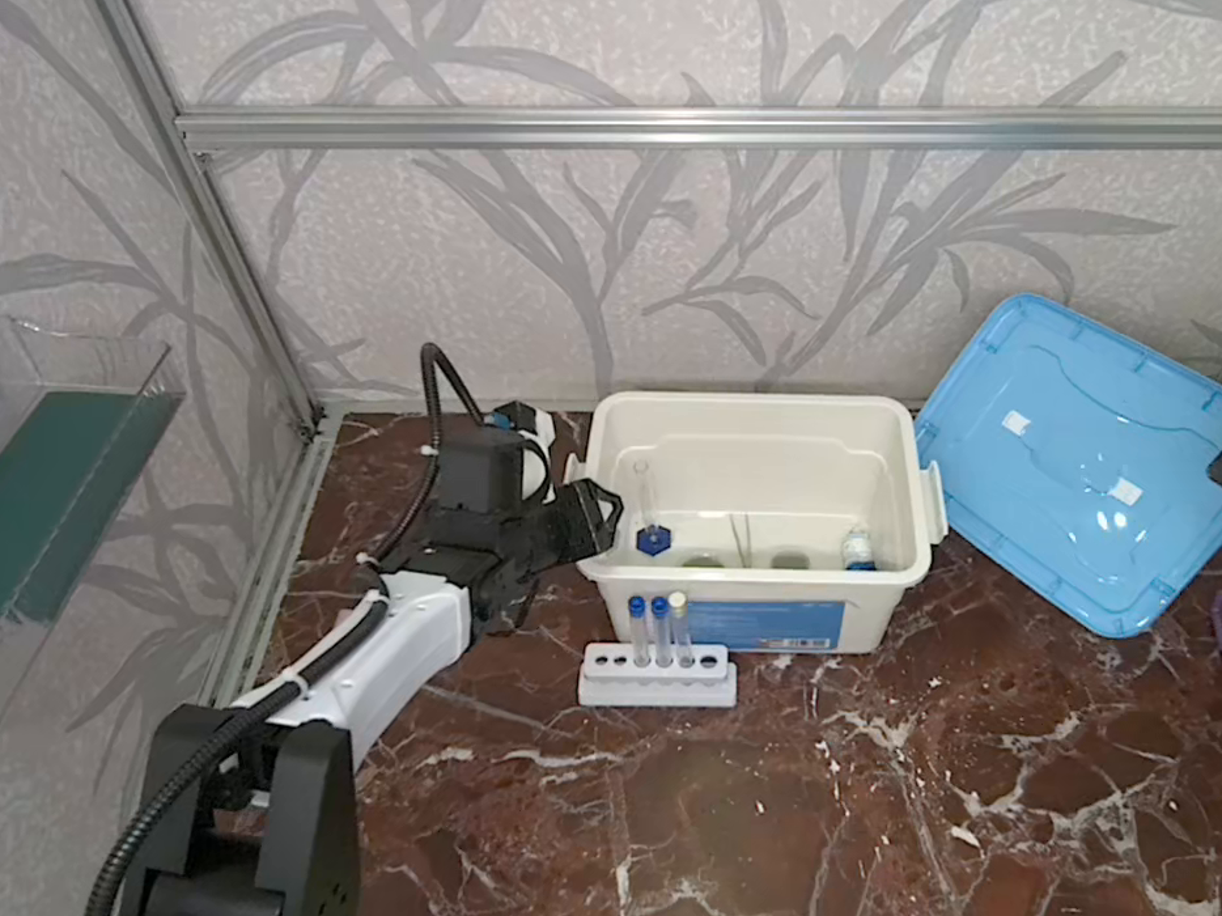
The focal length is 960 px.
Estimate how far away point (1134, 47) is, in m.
0.936
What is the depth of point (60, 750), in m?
0.841
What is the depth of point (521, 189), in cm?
104.7
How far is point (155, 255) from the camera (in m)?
0.978
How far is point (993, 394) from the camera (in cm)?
103.2
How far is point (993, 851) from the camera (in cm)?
88.7
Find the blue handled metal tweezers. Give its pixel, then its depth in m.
(716, 811), 0.908 m
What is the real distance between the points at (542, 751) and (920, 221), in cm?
70.5
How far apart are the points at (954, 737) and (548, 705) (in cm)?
41.1
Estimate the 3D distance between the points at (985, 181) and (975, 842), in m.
0.684
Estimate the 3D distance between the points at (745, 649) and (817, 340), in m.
0.430
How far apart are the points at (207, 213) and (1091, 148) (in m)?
0.944
